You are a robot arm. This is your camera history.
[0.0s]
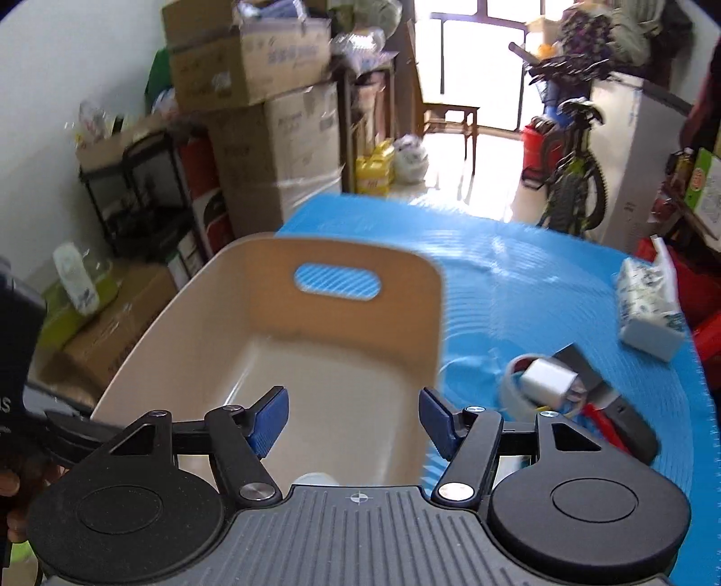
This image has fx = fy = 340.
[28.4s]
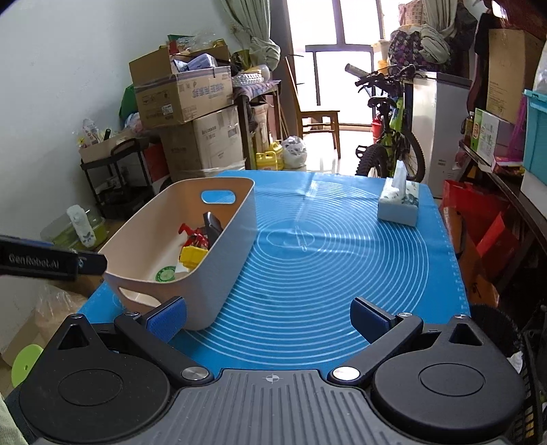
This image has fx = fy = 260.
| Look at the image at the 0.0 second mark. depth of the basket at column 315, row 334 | 353 millimeters |
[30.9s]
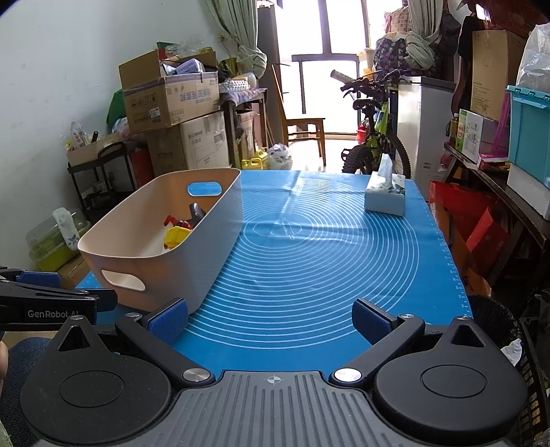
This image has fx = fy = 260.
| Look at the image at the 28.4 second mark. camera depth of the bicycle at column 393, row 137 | 1078 millimeters |
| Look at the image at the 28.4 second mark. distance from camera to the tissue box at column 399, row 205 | 500 millimeters |
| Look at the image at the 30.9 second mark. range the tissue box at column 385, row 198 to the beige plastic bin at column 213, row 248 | 371 millimeters |
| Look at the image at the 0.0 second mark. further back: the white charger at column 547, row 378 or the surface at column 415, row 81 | the surface at column 415, row 81 |
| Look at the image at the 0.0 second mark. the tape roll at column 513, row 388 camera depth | 272 millimeters |
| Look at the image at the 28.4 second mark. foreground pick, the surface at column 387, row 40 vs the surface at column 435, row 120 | the surface at column 435, row 120 |
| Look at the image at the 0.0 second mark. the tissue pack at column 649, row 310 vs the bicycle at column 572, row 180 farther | the bicycle |
